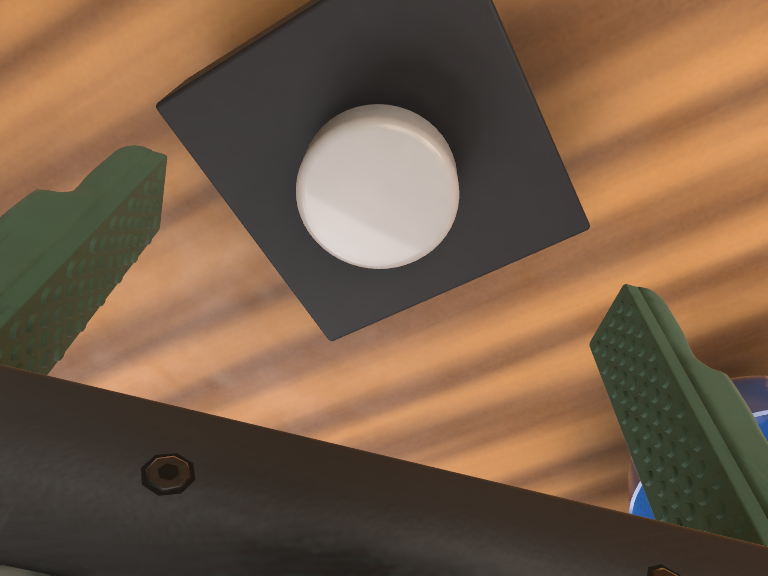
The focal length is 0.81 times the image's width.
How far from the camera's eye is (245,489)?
0.192 ft

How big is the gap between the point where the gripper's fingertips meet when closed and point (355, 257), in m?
0.089

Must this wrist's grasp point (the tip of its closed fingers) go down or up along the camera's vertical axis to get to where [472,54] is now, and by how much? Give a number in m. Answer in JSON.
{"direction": "up", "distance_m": 0.077}

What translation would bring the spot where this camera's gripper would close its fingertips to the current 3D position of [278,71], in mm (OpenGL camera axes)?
(-42, 73, -82)

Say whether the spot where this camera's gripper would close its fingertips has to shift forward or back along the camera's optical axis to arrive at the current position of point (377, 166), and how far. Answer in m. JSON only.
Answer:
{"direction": "forward", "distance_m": 0.068}

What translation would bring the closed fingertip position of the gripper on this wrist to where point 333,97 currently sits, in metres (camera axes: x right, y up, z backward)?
(-0.021, 0.064, -0.086)

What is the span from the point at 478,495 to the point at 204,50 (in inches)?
10.84

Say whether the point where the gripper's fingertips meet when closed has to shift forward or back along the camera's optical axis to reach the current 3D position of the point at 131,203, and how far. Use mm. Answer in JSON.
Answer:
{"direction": "back", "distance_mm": 29}

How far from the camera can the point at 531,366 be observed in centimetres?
37.9

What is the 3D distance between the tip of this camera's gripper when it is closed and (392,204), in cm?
7.9

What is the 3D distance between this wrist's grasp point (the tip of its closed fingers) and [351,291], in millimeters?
134

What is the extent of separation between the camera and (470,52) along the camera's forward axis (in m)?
0.228

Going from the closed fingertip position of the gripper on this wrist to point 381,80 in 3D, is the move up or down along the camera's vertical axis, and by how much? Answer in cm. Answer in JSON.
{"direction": "up", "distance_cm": 6.9}

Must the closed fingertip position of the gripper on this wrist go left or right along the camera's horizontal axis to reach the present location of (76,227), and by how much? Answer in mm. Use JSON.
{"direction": "left", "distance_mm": 55}

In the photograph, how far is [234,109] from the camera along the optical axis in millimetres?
243

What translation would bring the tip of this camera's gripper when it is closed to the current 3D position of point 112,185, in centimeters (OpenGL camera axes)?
(-5.5, 1.2, 3.0)

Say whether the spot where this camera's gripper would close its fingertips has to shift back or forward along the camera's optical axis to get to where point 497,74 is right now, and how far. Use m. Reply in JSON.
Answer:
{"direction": "forward", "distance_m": 0.079}

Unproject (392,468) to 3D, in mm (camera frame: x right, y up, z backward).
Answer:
(1, -19, -66)

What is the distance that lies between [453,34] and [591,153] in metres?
0.115

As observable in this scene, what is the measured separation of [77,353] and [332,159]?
0.842 feet
